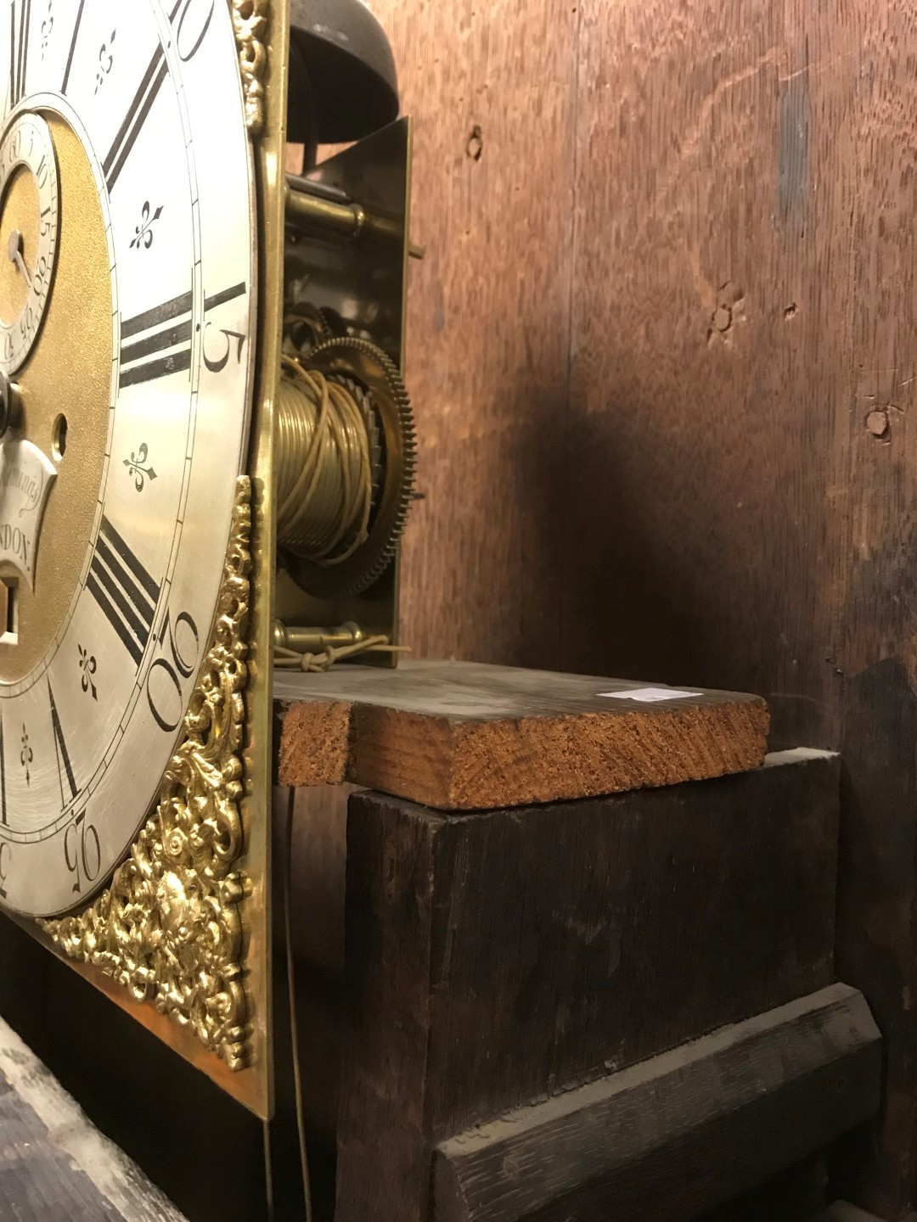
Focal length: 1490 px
- What distance is there between the ornate gilt corner ornament at (188, 852) and the small white paper label at (649, 694)?
A. 19.0 cm
B. 11.1 cm
- B
- I want to know how far the ornate gilt corner ornament at (188, 852) is from the camera.
A. 30.4 cm
B. 19.3 cm
C. 48.1 cm
- A
- Determine whether the dark stained wooden block at (505, 735) is positioned farther from the camera than the small white paper label.
A. Yes
B. No
- B
